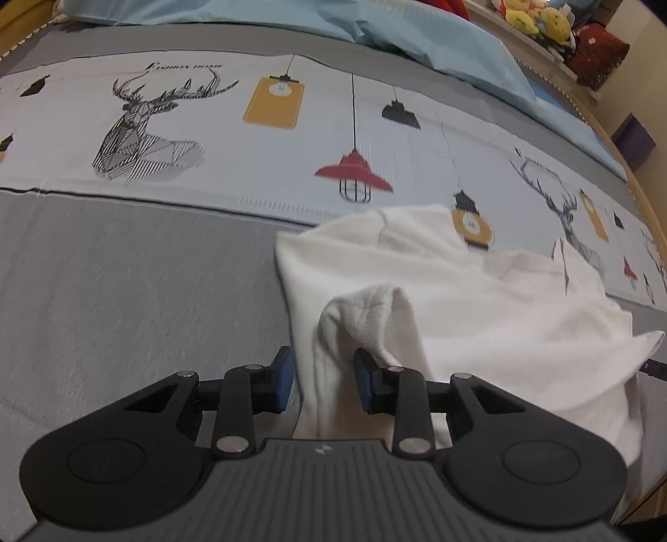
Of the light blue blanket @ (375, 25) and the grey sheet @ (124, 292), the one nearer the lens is the grey sheet.
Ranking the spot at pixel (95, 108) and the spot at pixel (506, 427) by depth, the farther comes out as the spot at pixel (95, 108).
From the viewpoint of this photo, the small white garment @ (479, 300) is 22.8 centimeters away.
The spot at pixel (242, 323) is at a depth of 20.8 centimeters.
